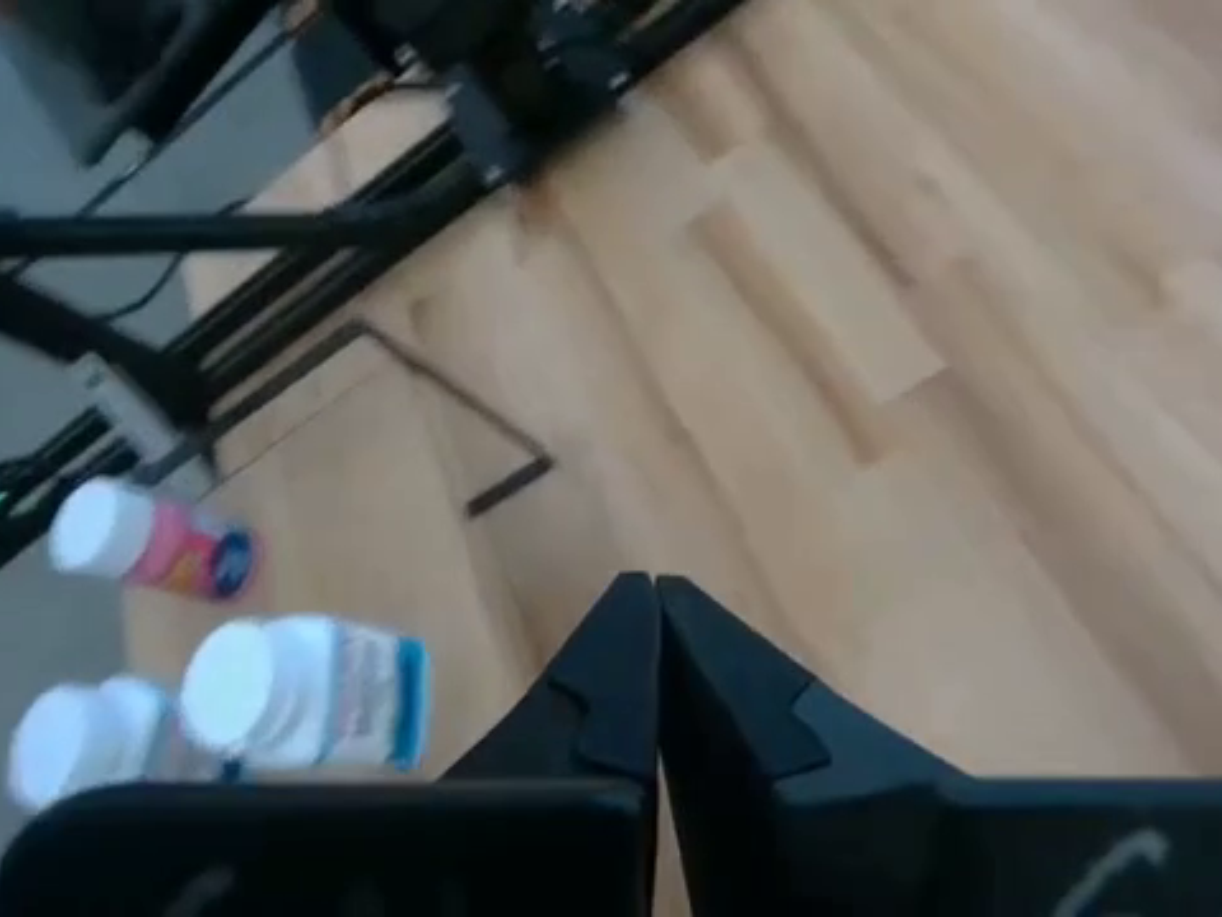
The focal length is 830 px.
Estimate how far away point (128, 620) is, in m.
0.419
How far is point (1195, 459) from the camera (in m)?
0.361
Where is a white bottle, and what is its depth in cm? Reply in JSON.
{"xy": [309, 683], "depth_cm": 26.9}
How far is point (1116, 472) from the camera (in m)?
0.372
